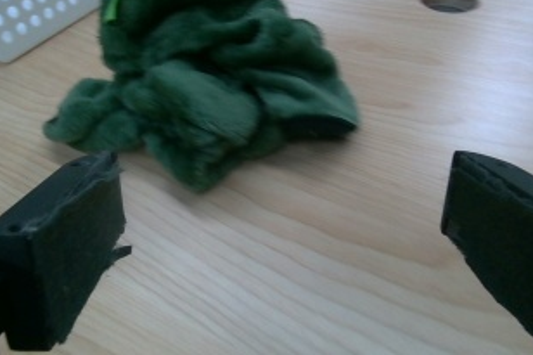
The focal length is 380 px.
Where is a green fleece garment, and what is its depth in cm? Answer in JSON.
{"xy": [225, 89], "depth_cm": 20.0}
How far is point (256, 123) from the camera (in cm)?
20.4
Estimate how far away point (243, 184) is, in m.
0.216
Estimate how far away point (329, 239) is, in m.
0.186
